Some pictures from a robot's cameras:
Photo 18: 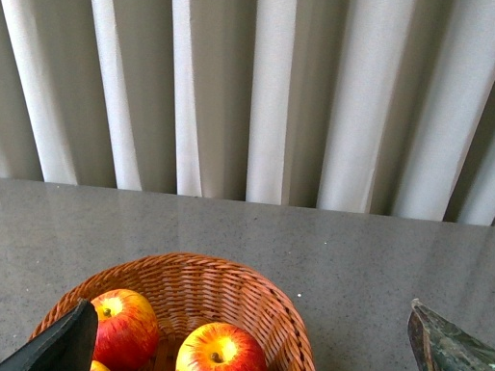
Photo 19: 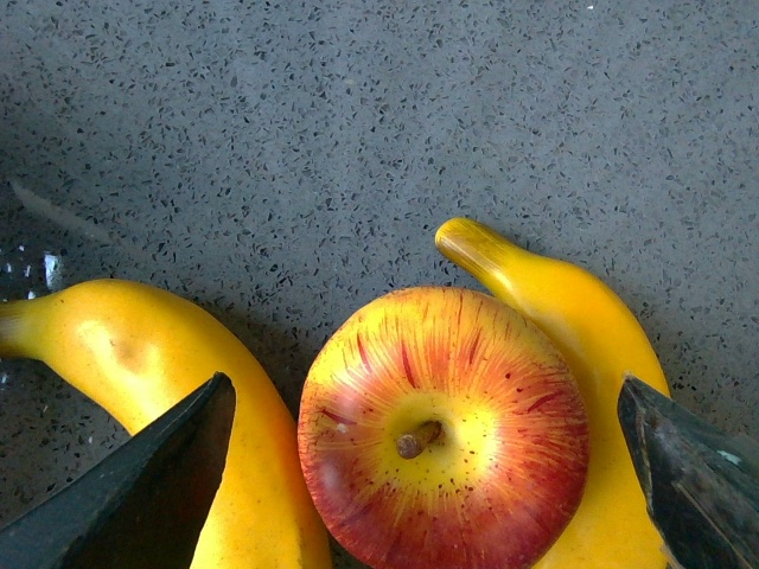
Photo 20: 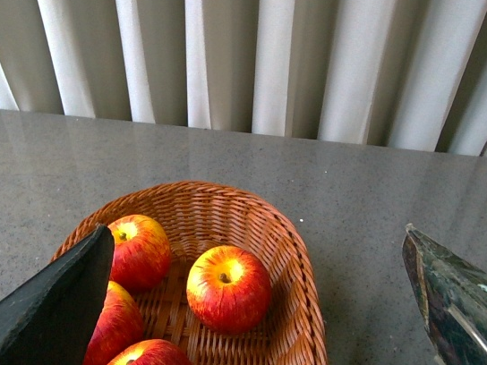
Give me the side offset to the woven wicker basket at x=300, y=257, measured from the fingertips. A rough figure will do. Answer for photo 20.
6 cm right
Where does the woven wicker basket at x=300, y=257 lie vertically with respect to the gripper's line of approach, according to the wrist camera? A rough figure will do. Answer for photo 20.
17 cm down
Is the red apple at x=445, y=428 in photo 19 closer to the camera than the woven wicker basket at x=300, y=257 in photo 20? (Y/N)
Y
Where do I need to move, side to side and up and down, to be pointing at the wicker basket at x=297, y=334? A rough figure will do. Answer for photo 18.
6 cm right, 17 cm down
